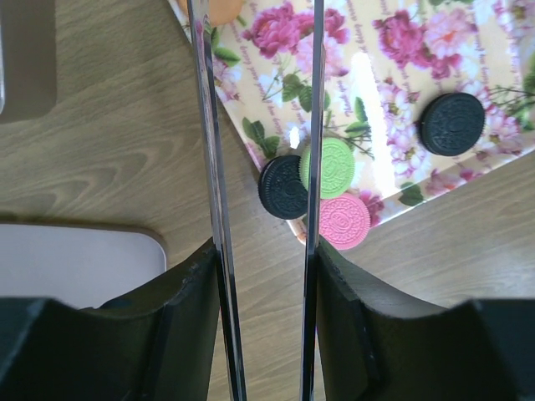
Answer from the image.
Input: Is the statement 'the green round cookie located at [337, 154] is to the right of the gripper, as the camera sees it' true or false?
Output: true
Input: A point one quarter of the way from the black round cookie located at [452, 121] toward the green round cookie located at [337, 154] lies on which side of the black round cookie located at [452, 121], left or right?
Output: left
Input: Switching this landscape shot to portrait by rotating it 90 degrees to the right, is the black round cookie located at [452, 121] below or above the orange cookie located at [226, 16]?
Output: below
